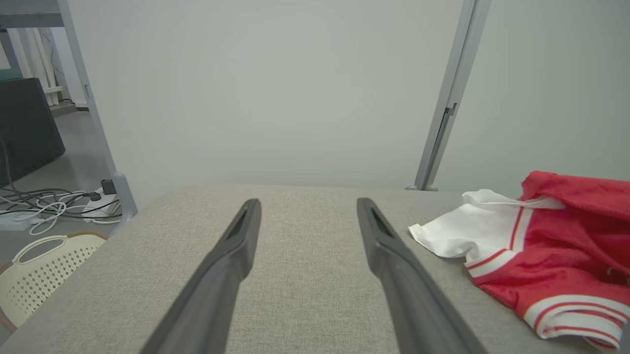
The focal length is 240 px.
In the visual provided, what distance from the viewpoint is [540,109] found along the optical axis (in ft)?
2.222

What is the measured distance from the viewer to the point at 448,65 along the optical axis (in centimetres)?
62.6

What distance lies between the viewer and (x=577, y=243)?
228 mm

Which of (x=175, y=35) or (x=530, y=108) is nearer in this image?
(x=175, y=35)

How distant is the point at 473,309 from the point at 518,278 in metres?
0.058

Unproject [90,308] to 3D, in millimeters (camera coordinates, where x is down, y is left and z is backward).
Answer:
(120, 225, -231)

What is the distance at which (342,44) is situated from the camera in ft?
1.974

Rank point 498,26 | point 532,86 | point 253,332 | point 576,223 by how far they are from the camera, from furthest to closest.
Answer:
point 532,86, point 498,26, point 576,223, point 253,332

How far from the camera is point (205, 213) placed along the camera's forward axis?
1.249 feet

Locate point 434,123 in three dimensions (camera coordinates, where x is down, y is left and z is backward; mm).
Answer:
(-193, -355, -702)

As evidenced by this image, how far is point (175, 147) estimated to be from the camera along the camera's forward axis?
2.382 ft

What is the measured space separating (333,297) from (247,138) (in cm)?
58.2

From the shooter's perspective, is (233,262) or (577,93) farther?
(577,93)

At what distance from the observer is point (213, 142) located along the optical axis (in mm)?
721

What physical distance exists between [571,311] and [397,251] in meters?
0.266

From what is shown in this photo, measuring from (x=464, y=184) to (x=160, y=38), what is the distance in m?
0.986

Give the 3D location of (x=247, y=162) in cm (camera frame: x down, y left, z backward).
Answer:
(-8.4, 20.7, -75.2)

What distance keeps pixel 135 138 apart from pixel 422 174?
0.902 m

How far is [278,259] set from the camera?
0.289m

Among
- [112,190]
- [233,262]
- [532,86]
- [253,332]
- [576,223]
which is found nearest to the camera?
[233,262]

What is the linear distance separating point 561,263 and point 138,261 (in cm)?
46.7

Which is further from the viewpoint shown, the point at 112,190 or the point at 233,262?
the point at 112,190

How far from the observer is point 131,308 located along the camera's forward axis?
23.1 cm
